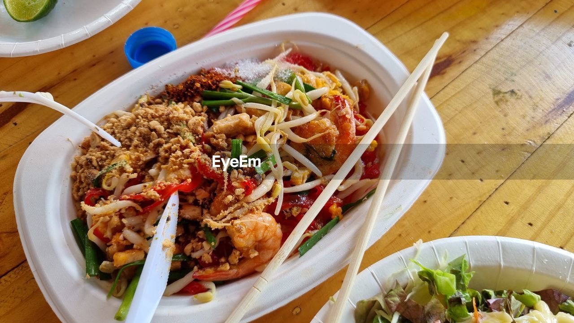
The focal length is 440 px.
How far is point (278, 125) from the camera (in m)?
0.243
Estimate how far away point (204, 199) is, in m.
0.229
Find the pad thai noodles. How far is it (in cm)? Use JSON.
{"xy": [225, 196], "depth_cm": 22.1}
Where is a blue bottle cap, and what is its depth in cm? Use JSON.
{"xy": [148, 45], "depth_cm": 29.1}
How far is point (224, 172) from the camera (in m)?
0.222
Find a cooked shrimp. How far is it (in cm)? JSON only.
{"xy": [250, 245], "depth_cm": 21.7}
